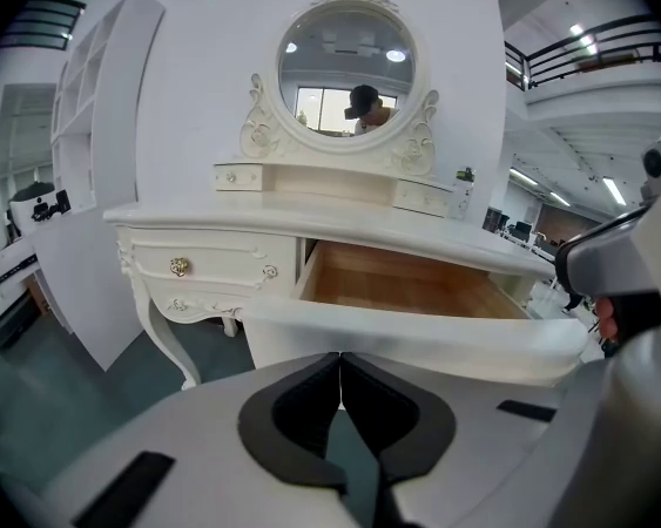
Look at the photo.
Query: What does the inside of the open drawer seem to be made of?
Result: Light brown wood
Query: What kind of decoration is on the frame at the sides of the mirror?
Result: It has carved, scrolling floral decoration.
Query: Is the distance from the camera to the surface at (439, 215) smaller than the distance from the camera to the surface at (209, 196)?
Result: No.
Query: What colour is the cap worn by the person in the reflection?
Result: The cap is black.
